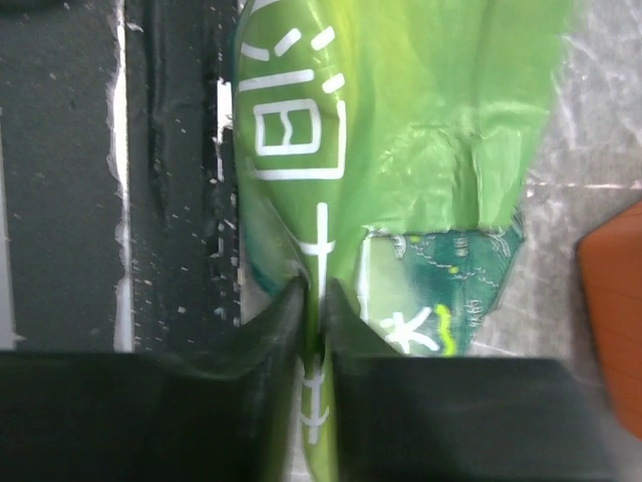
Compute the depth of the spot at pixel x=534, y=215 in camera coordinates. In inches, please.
That's 13.9in.

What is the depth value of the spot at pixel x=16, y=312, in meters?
About 0.200m.

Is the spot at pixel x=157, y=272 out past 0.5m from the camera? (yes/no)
No.

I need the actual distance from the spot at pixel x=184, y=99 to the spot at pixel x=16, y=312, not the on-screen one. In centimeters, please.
The distance is about 14.4cm.

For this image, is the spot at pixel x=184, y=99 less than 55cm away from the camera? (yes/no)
Yes.

